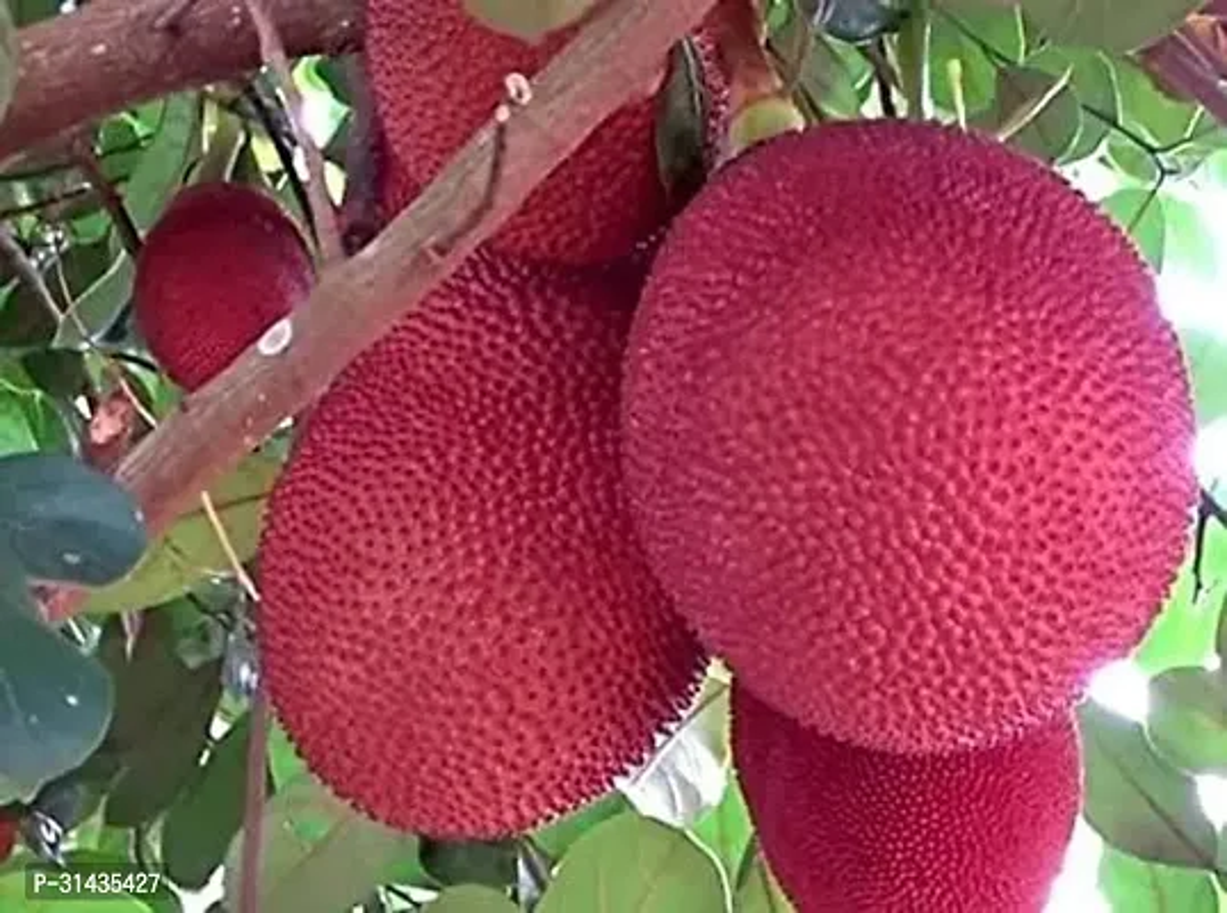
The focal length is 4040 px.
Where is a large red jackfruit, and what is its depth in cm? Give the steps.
Location: (906, 432)
Endpoints: (810, 131), (1006, 738)
Size in pixels = sqrt((1006 - 810)^2 + (738 - 131)^2) = 638 px
Real size ≈ 26.4 cm
Depth = focal length * real size / size in pixels = 4040 * 26.4 / 638 = 167.2 cm
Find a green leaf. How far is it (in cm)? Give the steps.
Location: (142, 213)
Endpoints: (74, 348), (194, 94)
Size in pixels = sqrt((194 - 74)^2 + (348 - 94)^2) = 281 px
Real size ≈ 16.7 cm
Depth = focal length * real size / size in pixels = 4040 * 16.7 / 281 = 240.1 cm
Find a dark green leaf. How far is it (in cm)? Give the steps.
Location: (158, 722)
Endpoints: (135, 825), (172, 621)
Size in pixels = sqrt((172 - 135)^2 + (825 - 621)^2) = 207 px
Real size ≈ 11.8 cm
Depth = focal length * real size / size in pixels = 4040 * 11.8 / 207 = 230.3 cm
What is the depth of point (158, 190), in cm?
240.5
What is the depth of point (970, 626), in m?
1.67
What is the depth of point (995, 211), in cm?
170.2
